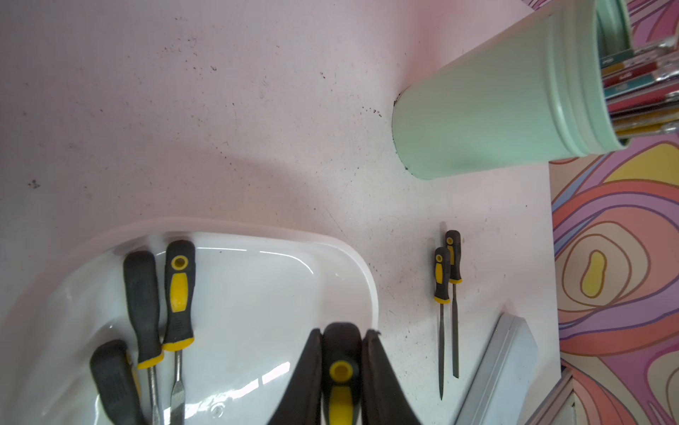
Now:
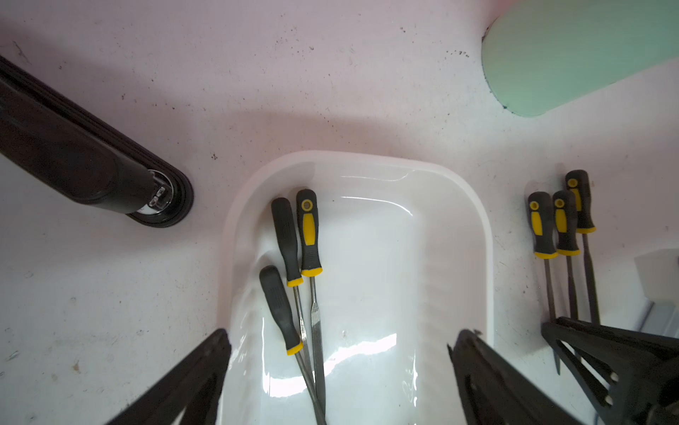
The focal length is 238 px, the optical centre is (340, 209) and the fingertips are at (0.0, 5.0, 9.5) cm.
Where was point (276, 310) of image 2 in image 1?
[113, 404]
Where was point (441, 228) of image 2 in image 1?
[336, 289]
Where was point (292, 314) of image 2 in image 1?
[140, 402]
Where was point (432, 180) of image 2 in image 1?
[328, 249]
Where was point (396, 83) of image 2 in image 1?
[310, 129]
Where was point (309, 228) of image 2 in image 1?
[180, 291]
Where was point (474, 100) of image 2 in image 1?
[382, 157]
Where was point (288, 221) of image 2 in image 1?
[147, 283]
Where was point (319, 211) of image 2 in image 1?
[199, 266]
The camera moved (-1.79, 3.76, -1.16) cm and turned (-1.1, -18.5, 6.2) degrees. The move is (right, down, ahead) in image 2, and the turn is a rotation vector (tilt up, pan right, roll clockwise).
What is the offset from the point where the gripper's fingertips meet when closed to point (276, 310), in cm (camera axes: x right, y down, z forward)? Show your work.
Match in image 1: (113, 404)
Lens distortion: small
With the camera's turn undone = (113, 404) rotated by (1.1, 18.5, -6.2) degrees = (246, 376)
Disparity in y = 376 - 310 = 66 px
Pixels from centre = 376 - 209 = 167 px
Depth = (focal length · move down - pixels from centre · move ahead) / disparity = (238 · 3.76 - 167 · (-1.16)) / 66 = (894.88 - (-193.72)) / 66 = 1088.6 / 66 = 16.5 cm
Right of the camera ≈ -4.5 cm
Down from the camera ≈ 6.6 cm
Offset = (right, down, depth) - fingertips = (-4.5, 6.6, 16.5) - (0.0, 5.0, 9.5) = (-4.5, 1.6, 7.0) cm
Would the fingertips close on that exact spot? no
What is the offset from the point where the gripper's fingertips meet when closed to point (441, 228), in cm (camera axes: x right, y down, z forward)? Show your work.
Match in image 1: (336, 289)
Lens distortion: small, but non-square pixels can throw off triangulation
Depth ≈ 19.1 cm
Right of the camera = (x - centre x) · depth / focal length = (441 - 340) · 19.1 / 238 = 8.1 cm
Down from the camera = (y - centre y) · depth / focal length = (228 - 209) · 19.1 / 238 = 1.5 cm
Offset = (right, down, depth) - fingertips = (8.1, 1.5, 19.1) - (0.0, 5.0, 9.5) = (8.1, -3.5, 9.6) cm
Would the fingertips close on that exact spot? no
